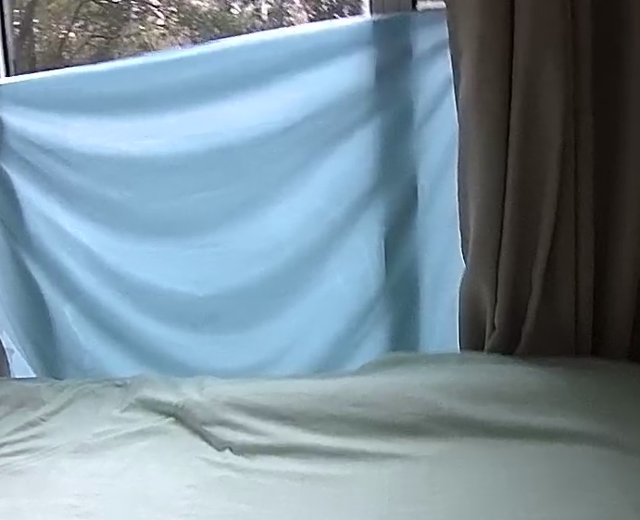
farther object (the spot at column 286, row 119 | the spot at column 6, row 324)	The spot at column 6, row 324
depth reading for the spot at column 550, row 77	27.9 inches
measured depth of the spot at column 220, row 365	41.6 inches
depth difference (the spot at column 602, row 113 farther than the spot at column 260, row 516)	6.3 inches
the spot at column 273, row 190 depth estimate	37.4 inches
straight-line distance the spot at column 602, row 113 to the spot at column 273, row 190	21.0 inches
